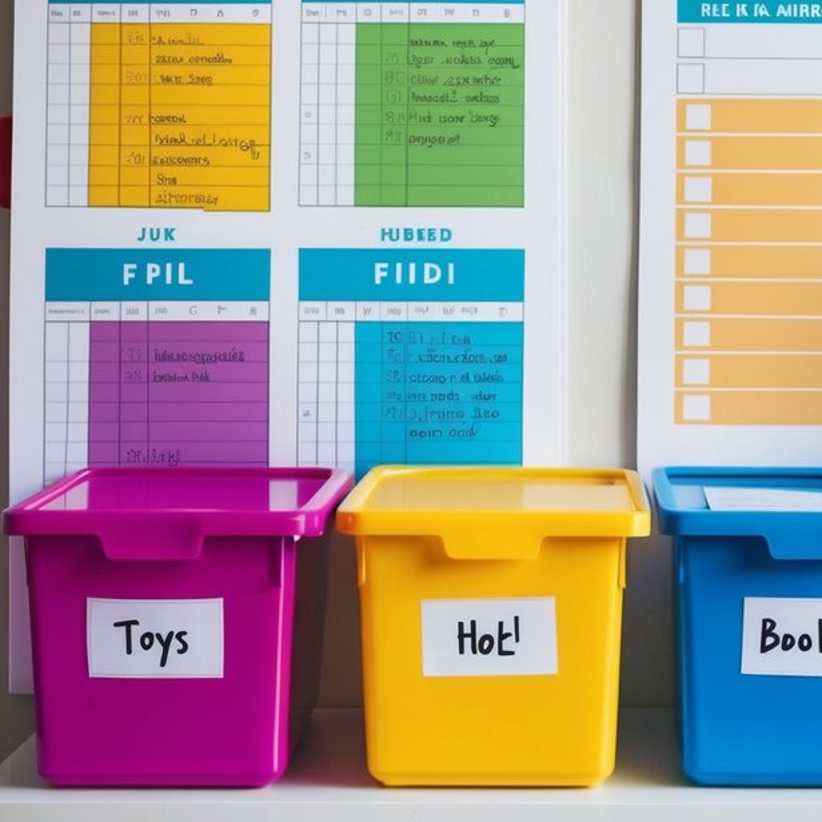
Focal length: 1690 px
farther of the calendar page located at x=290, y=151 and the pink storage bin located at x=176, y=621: calendar page
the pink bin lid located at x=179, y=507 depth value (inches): 33
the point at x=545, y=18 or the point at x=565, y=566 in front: point at x=565, y=566
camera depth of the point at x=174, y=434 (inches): 38
